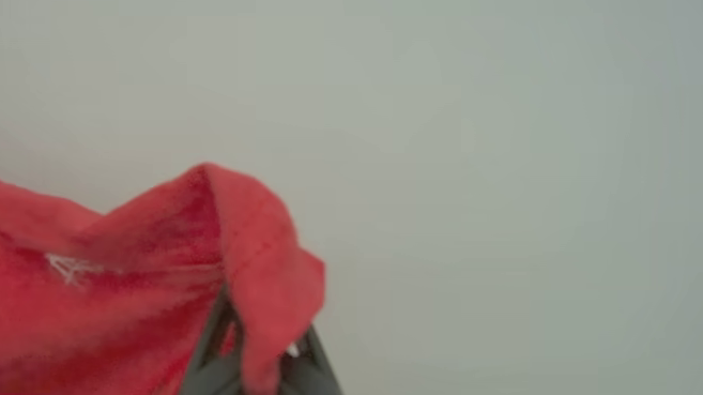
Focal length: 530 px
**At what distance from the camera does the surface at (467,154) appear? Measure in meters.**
0.275m

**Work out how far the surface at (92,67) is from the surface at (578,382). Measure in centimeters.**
31.6cm

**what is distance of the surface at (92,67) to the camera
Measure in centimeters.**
26.5cm

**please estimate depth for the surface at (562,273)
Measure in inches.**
11.4in

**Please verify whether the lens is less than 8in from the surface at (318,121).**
no

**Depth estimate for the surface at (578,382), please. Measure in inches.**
12.1in

